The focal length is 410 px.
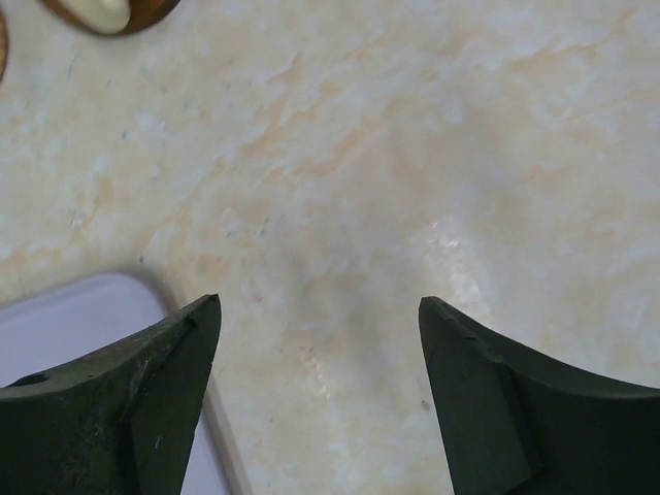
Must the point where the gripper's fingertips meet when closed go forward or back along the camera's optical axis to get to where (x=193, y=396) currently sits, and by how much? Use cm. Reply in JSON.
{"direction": "back", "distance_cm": 2.8}

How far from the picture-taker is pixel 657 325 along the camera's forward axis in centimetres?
22.7

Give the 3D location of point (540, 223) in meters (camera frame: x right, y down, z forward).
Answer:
(0.122, -0.016, 0.232)

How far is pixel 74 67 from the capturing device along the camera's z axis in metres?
0.256

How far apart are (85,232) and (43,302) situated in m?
0.052

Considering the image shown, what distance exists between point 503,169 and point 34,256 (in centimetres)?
29.6

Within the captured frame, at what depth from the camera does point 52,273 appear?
255 millimetres

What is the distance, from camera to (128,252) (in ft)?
0.824

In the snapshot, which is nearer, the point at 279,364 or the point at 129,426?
the point at 129,426

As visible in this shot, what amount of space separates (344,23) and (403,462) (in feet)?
0.869

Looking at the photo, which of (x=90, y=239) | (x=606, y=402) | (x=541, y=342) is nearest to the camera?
(x=606, y=402)

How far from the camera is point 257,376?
24.4cm

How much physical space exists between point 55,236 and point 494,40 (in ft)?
0.971

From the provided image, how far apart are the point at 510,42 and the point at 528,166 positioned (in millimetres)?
74

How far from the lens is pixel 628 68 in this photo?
0.753 feet

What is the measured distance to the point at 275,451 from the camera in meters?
0.243

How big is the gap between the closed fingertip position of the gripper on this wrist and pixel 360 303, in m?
0.094

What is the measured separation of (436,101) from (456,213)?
0.068 metres

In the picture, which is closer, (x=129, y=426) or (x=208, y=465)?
(x=129, y=426)

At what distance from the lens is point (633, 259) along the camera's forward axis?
228mm

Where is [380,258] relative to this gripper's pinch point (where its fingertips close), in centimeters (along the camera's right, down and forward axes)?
(3.3, -1.6, 9.0)

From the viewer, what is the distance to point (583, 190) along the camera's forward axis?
0.231 m

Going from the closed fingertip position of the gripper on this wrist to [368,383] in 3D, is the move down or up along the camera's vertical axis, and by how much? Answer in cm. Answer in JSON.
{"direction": "down", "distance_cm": 5.8}

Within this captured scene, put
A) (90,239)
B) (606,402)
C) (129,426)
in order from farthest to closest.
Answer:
1. (90,239)
2. (129,426)
3. (606,402)

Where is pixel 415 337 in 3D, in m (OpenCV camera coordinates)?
(0.050, 0.051, 0.237)

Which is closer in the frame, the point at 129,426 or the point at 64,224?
the point at 129,426

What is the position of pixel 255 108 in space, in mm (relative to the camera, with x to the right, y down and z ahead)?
(-46, -87, 246)
